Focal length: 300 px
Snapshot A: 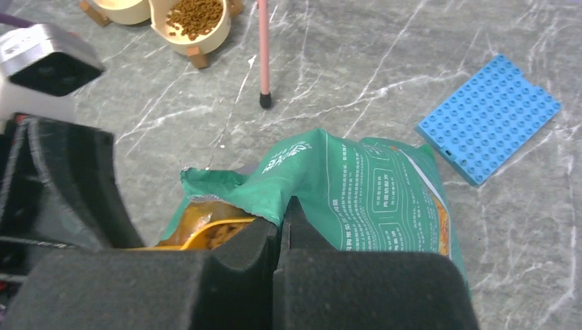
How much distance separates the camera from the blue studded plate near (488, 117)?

Roughly 46.3 centimetres.

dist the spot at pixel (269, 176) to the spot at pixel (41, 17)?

About 70.1 centimetres, straight-line.

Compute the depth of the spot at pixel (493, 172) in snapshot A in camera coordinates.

I'd estimate 46.3 centimetres.

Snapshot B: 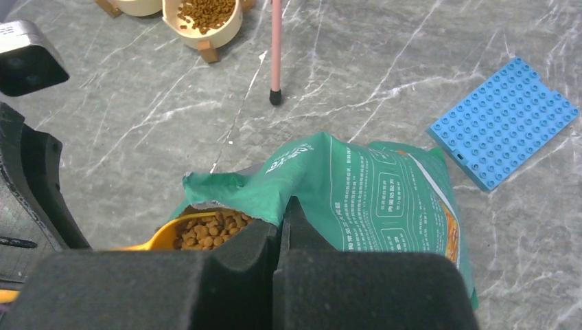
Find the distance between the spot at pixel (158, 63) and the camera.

Its depth is about 52.8 centimetres.

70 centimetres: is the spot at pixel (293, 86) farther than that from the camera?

No.

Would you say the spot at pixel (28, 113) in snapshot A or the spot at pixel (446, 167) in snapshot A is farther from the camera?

My answer is the spot at pixel (446, 167) in snapshot A.

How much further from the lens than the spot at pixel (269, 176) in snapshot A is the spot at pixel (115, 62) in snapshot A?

Looks like 39.1 centimetres.

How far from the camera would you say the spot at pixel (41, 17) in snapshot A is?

That's 57.0 centimetres.

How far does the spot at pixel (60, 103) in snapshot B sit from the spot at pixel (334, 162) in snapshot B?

About 56.2 centimetres, straight-line.

